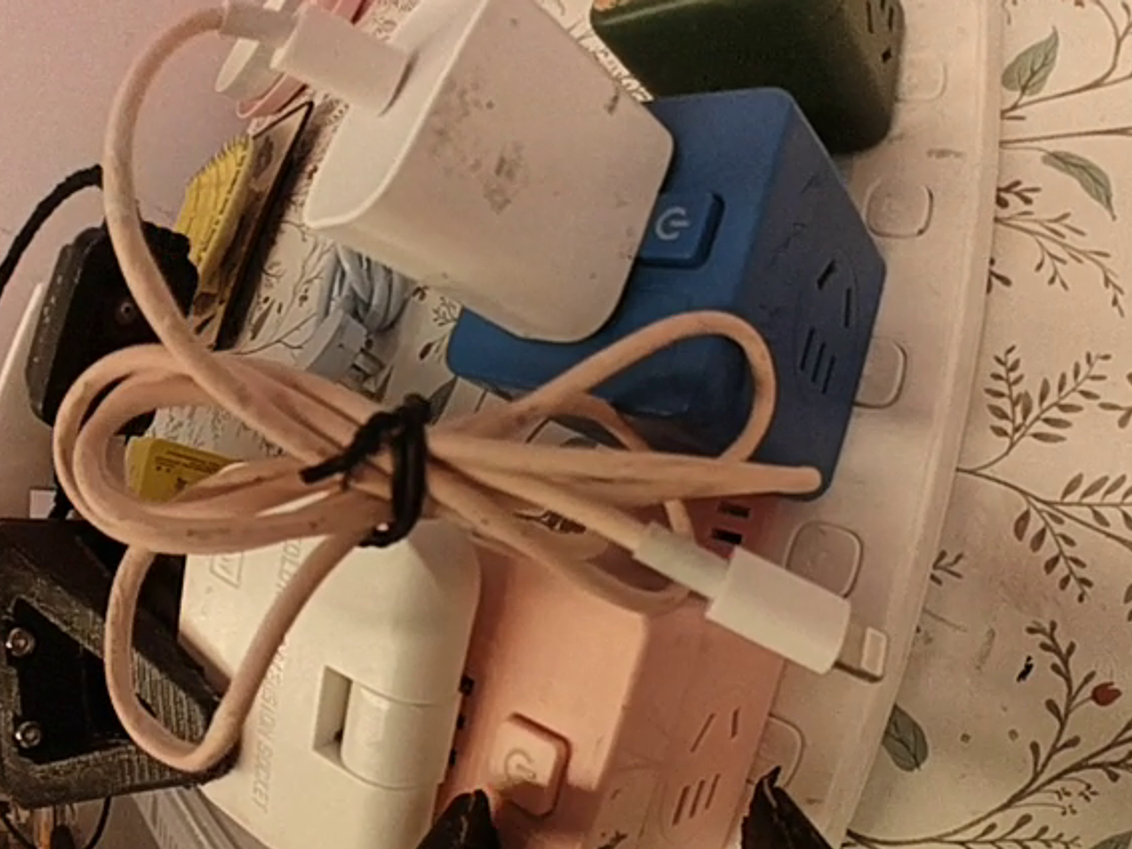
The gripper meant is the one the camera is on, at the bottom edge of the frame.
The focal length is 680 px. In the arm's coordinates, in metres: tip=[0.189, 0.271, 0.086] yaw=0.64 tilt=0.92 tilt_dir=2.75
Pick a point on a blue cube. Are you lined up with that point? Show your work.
Blue cube: at (756, 238)
Spot straight below the gripper: (620, 822)
Gap right in the picture ≈ 0.033 m
Gap up in the picture ≈ 0.083 m
Picture right, in the arm's axes = (cos(yaw), sin(yaw)) = (cos(0.64), sin(0.64)) = (0.802, 0.597)
Picture up, in the arm's axes = (-sin(yaw), cos(yaw)) = (-0.597, 0.802)
Move = gap right · picture right + gap up · picture up = 0.033 · (0.802, 0.597) + 0.083 · (-0.597, 0.802) = (-0.023, 0.086) m
New position = tip + move = (0.189, 0.271) + (-0.023, 0.086) = (0.166, 0.357) m
Length of the move = √((-0.023)² + 0.086²) = 0.089 m
Lined up (within 0.02 m)? 0.089 ≥ 0.02, so no
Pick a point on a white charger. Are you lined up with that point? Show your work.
White charger: at (491, 168)
Spot straight below the gripper: (620, 822)
Gap right in the picture ≈ 0.013 m (as if seen from straight overhead; perspective puts the point's pixel left of the landing spot)
Gap up in the picture ≈ 0.083 m
Picture right, in the arm's axes = (cos(yaw), sin(yaw)) = (cos(0.64), sin(0.64)) = (0.802, 0.597)
Picture up, in the arm's axes = (-sin(yaw), cos(yaw)) = (-0.597, 0.802)
Move = gap right · picture right + gap up · picture up = 0.013 · (0.802, 0.597) + 0.083 · (-0.597, 0.802) = (-0.039, 0.074) m
New position = tip + move = (0.189, 0.271) + (-0.039, 0.074) = (0.150, 0.345) m
Length of the move = √((-0.039)² + 0.074²) = 0.084 m
Lined up (within 0.02 m)? 0.084 ≥ 0.02, so no
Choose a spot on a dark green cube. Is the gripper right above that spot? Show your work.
Dark green cube: at (832, 50)
Spot straight below the gripper: (620, 822)
Gap right in the picture ≈ 0.051 m
Gap up in the picture ≈ 0.139 m
Picture right, in the arm's axes = (cos(yaw), sin(yaw)) = (cos(0.64), sin(0.64)) = (0.802, 0.597)
Picture up, in the arm's axes = (-sin(yaw), cos(yaw)) = (-0.597, 0.802)
Move = gap right · picture right + gap up · picture up = 0.051 · (0.802, 0.597) + 0.139 · (-0.597, 0.802) = (-0.042, 0.142) m
New position = tip + move = (0.189, 0.271) + (-0.042, 0.142) = (0.147, 0.413) m
Length of the move = √((-0.042)² + 0.142²) = 0.148 m
Lined up (within 0.02 m)? 0.148 ≥ 0.02, so no
